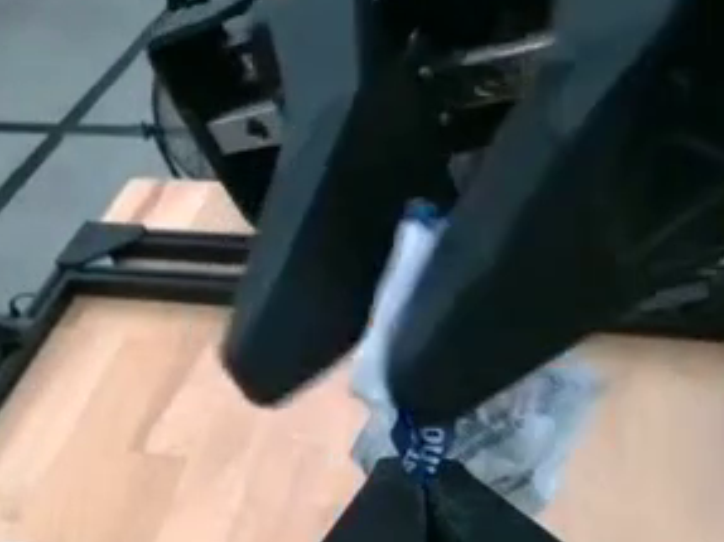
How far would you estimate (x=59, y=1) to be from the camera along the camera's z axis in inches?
147.70

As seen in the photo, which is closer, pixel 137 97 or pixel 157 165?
pixel 157 165

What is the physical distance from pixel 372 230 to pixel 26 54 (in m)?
3.530

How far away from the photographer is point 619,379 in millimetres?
574

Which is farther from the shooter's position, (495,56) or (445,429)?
(495,56)

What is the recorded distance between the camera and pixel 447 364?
0.319 feet

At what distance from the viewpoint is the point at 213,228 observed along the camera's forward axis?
29.29 inches

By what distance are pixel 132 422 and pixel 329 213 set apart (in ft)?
1.588

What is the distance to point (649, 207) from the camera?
0.121 metres

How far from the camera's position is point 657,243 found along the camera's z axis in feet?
0.397

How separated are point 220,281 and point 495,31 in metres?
0.528

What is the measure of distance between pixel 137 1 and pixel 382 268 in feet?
12.699

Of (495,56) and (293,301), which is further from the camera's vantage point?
(495,56)

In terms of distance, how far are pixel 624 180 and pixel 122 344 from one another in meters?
0.573

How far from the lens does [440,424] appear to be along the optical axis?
0.099 metres

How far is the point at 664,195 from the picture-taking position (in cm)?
12.4

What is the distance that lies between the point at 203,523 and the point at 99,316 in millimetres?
236

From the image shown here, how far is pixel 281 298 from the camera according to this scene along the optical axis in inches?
4.57

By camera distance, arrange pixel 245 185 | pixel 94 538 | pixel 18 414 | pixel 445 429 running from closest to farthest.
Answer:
pixel 445 429 → pixel 245 185 → pixel 94 538 → pixel 18 414

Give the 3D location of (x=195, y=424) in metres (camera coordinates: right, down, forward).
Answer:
(-0.118, 0.109, 0.567)

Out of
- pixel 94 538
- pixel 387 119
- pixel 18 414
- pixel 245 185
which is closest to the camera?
pixel 387 119

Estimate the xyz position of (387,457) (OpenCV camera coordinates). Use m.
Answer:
(0.003, 0.024, 0.105)

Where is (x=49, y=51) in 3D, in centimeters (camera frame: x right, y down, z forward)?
(-124.8, -86.8, 329.9)
